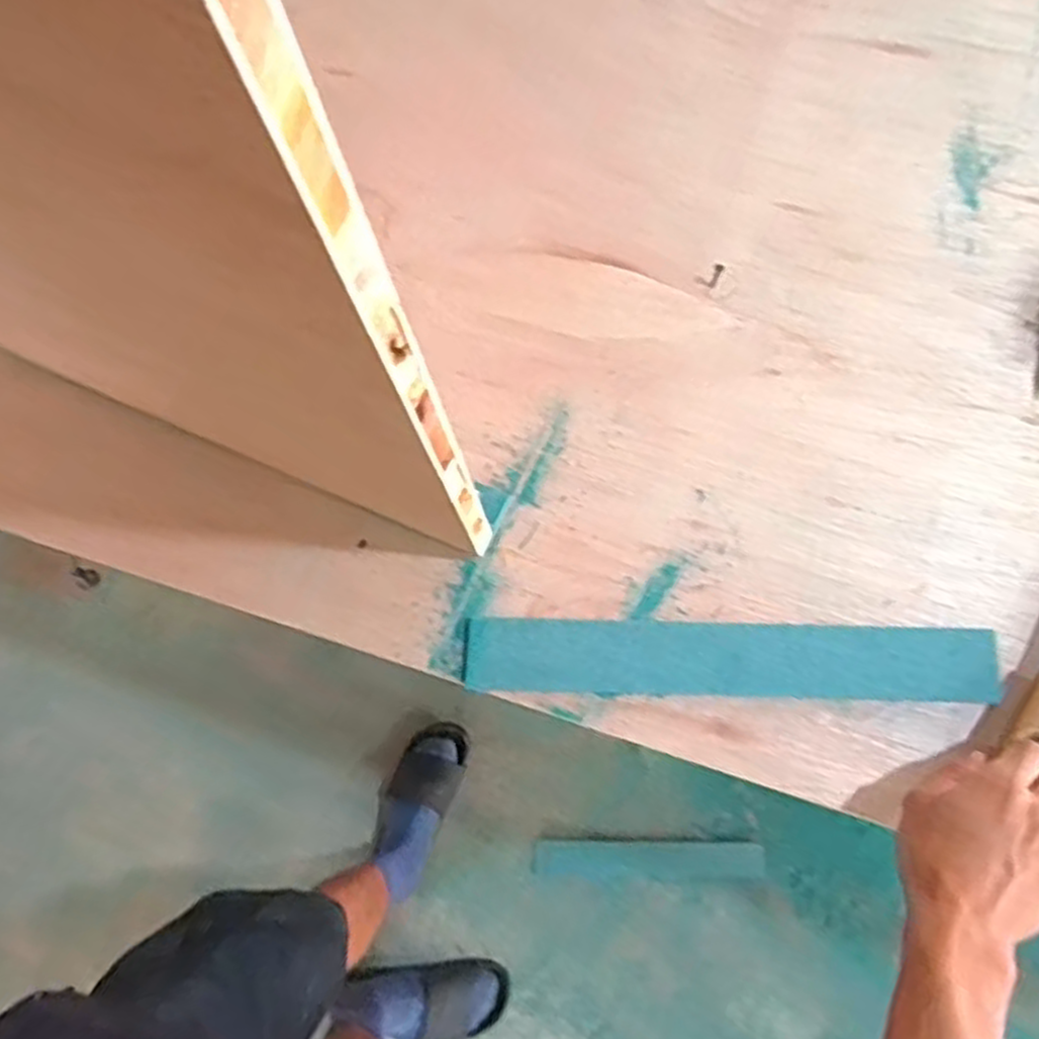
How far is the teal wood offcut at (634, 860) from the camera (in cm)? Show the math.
Opposite edges: (531, 860), (765, 860)
Real span ≈ 37.1 cm
Span in pixels = 765 - 531 = 234 px
Focal length ≈ 800 px
Depth = focal length * real span / span in pixels = 800 * 37.1 / 234 = 126.8 cm
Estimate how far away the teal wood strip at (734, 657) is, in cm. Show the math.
Opposite edges: (462, 654), (998, 667)
Real span ≈ 37.9 cm
Span in pixels = sqrt((998 - 462)^2 + (667 - 654)^2) = 536 px
Depth = focal length * real span / span in pixels = 800 * 37.9 / 536 = 56.6 cm
